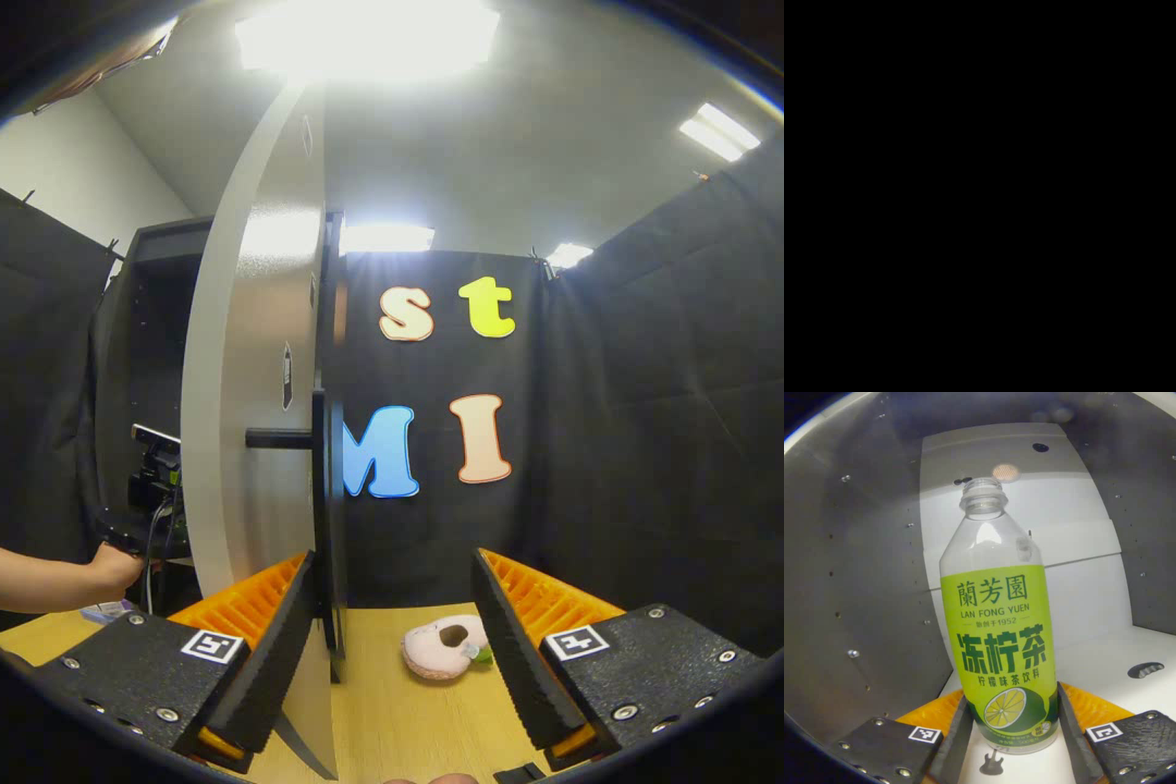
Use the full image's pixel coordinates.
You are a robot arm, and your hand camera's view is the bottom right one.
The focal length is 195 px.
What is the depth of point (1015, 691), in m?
0.089
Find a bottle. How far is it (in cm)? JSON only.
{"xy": [999, 618], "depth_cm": 8.9}
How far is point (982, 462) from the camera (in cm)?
34.7
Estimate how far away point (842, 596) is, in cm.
11.3
